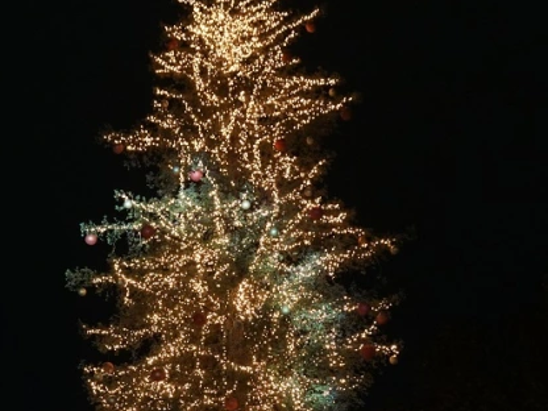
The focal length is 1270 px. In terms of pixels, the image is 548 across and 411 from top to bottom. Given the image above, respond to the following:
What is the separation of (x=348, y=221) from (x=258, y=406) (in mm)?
3376

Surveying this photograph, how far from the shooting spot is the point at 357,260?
63.6 ft

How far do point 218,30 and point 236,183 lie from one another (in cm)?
267

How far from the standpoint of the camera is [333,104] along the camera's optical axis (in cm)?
2012

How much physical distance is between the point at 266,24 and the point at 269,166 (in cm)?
240

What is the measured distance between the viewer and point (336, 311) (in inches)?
742

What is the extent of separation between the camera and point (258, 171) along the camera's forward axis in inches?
774

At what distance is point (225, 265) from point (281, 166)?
1.94m

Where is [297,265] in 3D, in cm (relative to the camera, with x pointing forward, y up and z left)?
(1933, -91, -35)

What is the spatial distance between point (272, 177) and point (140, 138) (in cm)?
215

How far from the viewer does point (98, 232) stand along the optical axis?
62.2 ft

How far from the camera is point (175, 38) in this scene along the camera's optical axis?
20.6 m

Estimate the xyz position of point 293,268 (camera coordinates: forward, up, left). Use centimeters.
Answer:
(1910, -94, -28)

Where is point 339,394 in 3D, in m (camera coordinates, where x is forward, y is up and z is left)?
(19.05, -2.83, -0.97)

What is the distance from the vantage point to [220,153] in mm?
19809

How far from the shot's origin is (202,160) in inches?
782

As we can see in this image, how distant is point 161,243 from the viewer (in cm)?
1921

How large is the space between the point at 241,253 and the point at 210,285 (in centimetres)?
69
